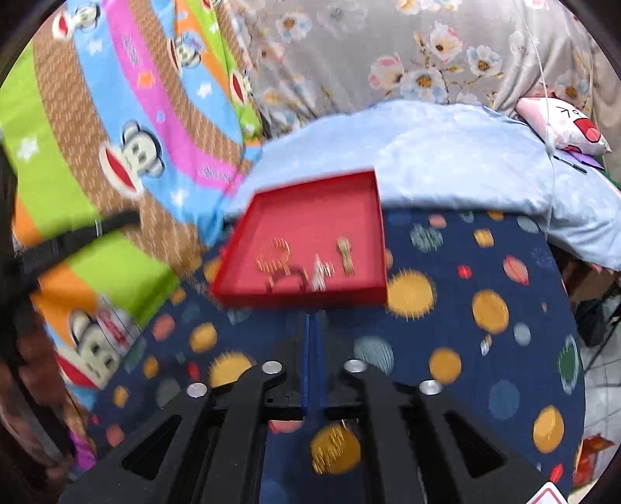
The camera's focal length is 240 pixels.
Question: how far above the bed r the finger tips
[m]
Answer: 0.131

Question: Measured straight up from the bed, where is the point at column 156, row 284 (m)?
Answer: 0.029

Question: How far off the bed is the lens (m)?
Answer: 0.239

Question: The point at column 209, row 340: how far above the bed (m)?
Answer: 0.000

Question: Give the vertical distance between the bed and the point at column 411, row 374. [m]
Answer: 0.000

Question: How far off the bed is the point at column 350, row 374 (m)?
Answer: 0.162

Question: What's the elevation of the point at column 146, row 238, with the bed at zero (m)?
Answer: 0.095

